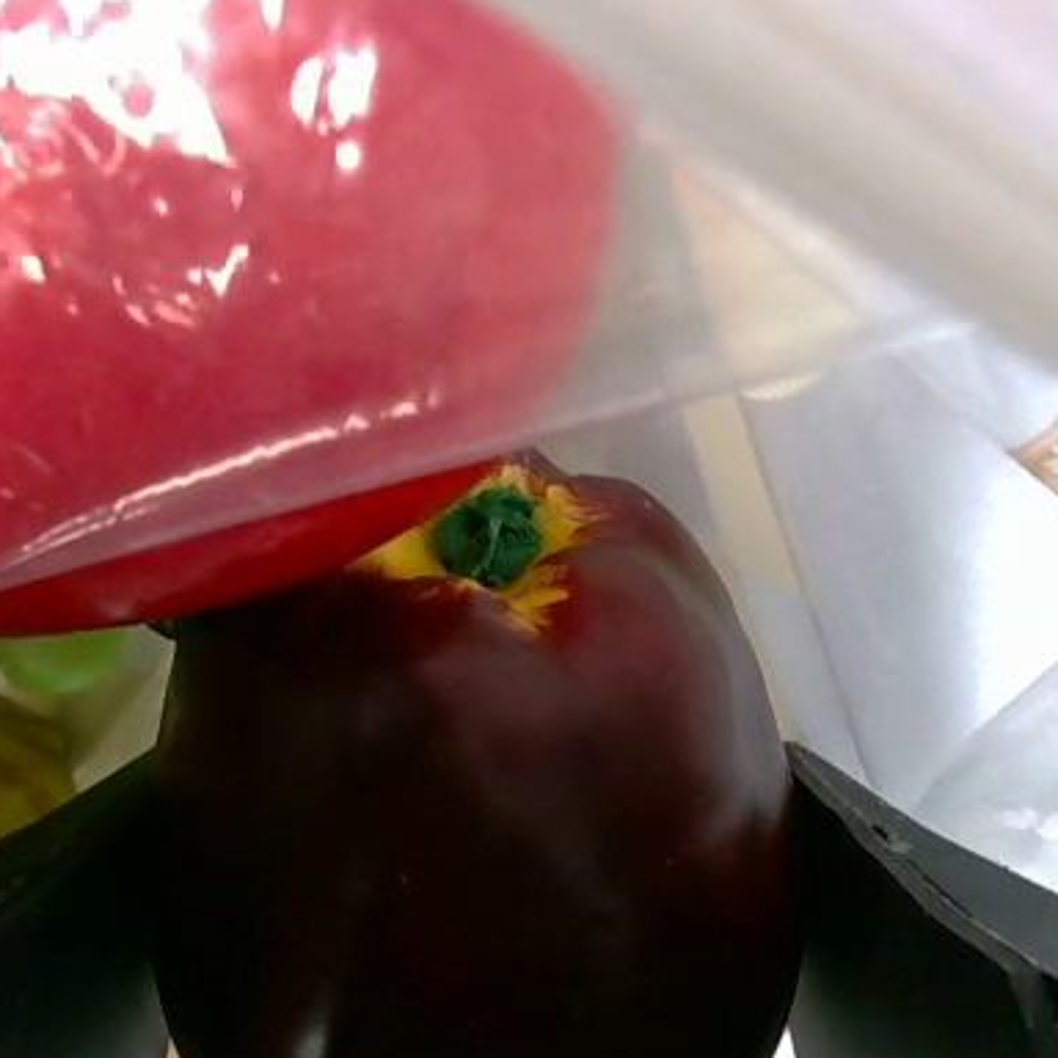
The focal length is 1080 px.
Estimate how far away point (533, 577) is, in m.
0.105
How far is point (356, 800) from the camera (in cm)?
9.7
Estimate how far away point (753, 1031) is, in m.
0.108
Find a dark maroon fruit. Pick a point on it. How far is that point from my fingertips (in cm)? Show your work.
Where the fingertips would meet: pixel (485, 765), depth ≈ 14.9 cm
Dark maroon fruit: pixel (472, 883), depth ≈ 9.6 cm
Forward = object depth - fingertip depth = 9.6 - 14.9 = -5.3 cm
Right of the fingertips ≈ 0.0 cm
Down from the fingertips ≈ 0.3 cm
Straight-line distance = √(forward² + right² + down²) = √((-5.3)² + 0.0² + 0.3²) = 5.3 cm
